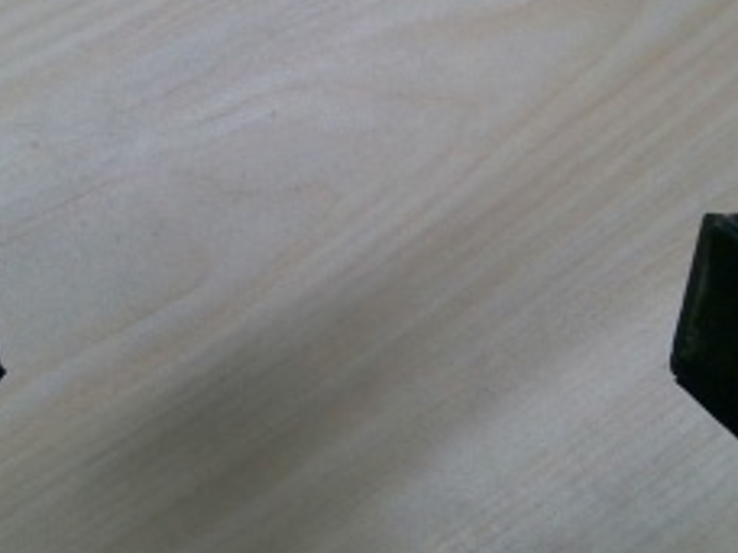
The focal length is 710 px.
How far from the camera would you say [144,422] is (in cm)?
13.9

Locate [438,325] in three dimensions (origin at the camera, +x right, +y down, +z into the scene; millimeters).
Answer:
(14, 10, 154)

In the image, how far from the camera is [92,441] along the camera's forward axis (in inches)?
5.38

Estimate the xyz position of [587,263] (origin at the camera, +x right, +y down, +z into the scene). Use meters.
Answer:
(0.048, -0.003, 0.162)

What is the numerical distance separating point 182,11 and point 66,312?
73 millimetres

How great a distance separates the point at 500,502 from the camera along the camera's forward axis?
14.9 centimetres

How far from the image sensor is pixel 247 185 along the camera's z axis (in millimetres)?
151

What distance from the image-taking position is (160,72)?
15.2 cm

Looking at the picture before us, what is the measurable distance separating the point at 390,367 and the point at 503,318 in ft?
0.089

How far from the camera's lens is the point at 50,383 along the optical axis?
137 mm

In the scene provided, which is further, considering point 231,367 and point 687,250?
point 687,250

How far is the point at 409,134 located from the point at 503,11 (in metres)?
0.040

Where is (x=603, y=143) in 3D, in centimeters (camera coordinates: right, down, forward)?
(5.4, -3.1, 16.8)

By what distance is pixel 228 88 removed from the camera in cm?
15.4

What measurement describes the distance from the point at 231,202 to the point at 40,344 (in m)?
0.049

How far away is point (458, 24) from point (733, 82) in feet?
0.224

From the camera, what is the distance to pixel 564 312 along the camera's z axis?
159mm

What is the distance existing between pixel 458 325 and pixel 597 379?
0.105 feet

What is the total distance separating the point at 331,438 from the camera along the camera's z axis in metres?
0.145

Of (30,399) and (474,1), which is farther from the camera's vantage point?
(474,1)

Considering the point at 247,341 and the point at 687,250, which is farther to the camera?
the point at 687,250
